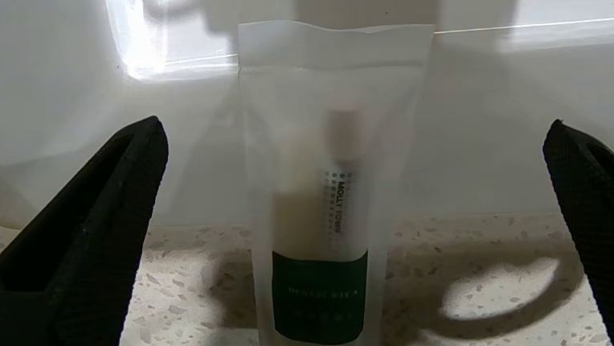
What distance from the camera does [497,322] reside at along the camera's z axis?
158 mm

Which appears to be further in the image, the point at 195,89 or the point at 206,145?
the point at 195,89

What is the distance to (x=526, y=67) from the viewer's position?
22.1 cm

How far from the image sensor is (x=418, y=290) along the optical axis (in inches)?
6.01

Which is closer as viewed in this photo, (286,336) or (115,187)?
(115,187)

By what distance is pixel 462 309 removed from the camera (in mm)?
155

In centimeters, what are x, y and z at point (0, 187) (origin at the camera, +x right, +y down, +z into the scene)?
(-10.0, 0.5, 17.1)

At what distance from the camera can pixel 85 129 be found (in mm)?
216

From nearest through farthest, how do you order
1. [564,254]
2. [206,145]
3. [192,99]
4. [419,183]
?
[564,254]
[419,183]
[206,145]
[192,99]

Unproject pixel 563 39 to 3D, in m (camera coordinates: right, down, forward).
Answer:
(0.115, -0.060, 0.230)

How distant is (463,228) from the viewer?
14.9 centimetres

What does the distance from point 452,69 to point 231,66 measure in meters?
0.102

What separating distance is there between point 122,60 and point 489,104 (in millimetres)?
164

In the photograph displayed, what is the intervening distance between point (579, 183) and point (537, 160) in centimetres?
7.5

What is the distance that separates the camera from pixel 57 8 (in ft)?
0.647

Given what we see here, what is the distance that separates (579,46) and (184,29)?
18.0 cm

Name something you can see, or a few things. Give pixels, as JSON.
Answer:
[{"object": "green band", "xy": [320, 300]}]

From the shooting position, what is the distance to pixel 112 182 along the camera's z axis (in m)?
0.092
